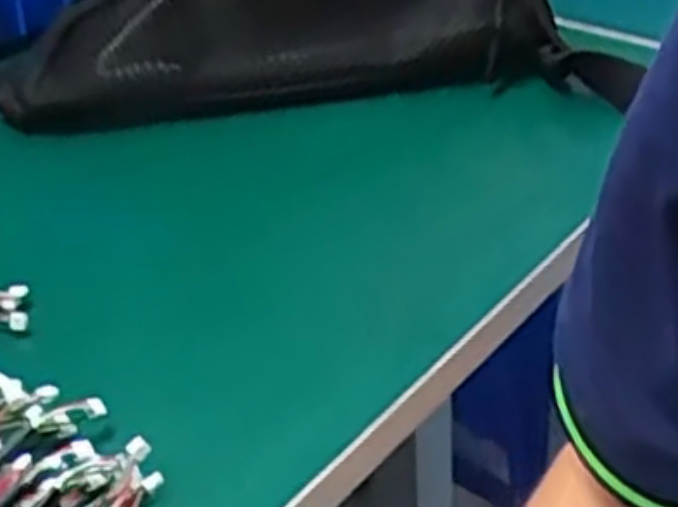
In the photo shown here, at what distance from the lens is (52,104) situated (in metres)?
0.605

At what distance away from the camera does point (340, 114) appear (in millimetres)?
584

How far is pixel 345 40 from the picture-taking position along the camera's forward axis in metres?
0.579

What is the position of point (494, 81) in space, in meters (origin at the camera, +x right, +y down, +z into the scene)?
(0.083, -0.091, 0.594)

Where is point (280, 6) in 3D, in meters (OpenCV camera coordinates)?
(-0.030, -0.127, 0.572)

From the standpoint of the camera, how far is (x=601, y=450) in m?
0.340

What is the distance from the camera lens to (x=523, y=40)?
59.4 cm

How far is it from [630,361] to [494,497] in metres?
0.861

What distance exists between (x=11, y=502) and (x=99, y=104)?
28.6 cm

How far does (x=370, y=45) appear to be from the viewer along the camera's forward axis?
57.9 centimetres

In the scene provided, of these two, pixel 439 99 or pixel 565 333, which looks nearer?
pixel 565 333

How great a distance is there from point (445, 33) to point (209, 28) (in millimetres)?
141

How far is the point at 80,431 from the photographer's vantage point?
395 millimetres

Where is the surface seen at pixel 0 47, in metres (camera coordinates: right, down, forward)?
(-0.198, -0.121, 0.652)

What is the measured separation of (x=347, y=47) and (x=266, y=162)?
0.074 metres

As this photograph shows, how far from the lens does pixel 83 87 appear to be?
1.967 feet

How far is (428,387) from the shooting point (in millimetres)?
422

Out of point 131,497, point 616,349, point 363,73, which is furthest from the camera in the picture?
point 363,73

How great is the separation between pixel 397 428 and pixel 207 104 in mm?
243

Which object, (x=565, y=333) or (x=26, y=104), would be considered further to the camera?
(x=26, y=104)

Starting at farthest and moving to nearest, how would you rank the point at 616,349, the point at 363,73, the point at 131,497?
the point at 363,73 → the point at 131,497 → the point at 616,349

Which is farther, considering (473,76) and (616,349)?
(473,76)
